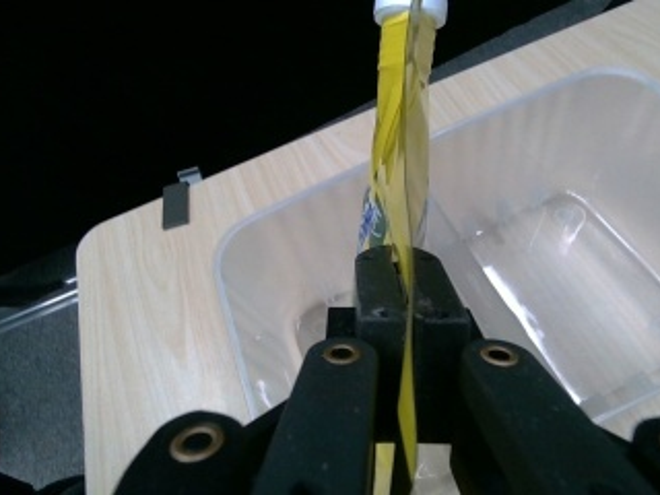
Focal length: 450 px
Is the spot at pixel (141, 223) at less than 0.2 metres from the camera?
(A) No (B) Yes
A
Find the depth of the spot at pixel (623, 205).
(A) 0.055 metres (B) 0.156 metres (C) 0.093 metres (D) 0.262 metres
D
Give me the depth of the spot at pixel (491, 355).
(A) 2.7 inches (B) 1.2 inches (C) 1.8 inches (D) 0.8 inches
A
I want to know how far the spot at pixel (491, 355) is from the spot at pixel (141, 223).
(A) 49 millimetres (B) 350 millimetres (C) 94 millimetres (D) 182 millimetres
B
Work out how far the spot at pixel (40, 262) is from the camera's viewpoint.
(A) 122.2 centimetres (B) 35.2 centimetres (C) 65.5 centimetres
A
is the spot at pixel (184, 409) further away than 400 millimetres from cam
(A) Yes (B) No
B
